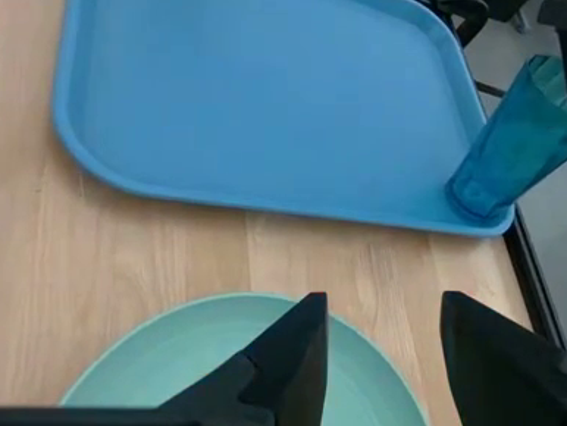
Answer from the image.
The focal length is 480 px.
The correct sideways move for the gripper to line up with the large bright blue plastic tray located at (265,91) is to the left.
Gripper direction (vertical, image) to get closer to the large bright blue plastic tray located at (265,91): up.
